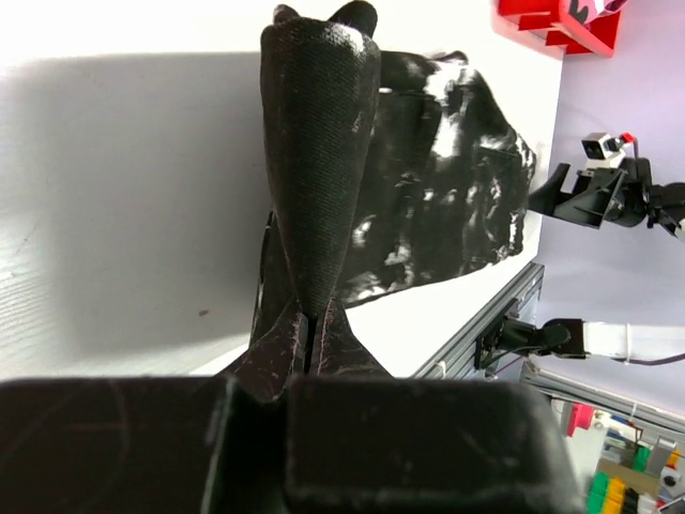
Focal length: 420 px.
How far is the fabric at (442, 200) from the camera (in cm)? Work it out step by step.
Real span: about 22.3 cm
Edge pixels: (426, 284), (469, 63)
Span in pixels = sqrt((469 - 426)^2 + (284 - 63)^2) = 225 px
Depth = focal length * real span / span in pixels = 420 * 22.3 / 225 = 41.6 cm
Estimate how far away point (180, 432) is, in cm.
3.6
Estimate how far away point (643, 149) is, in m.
0.814
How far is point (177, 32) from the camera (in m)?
0.218
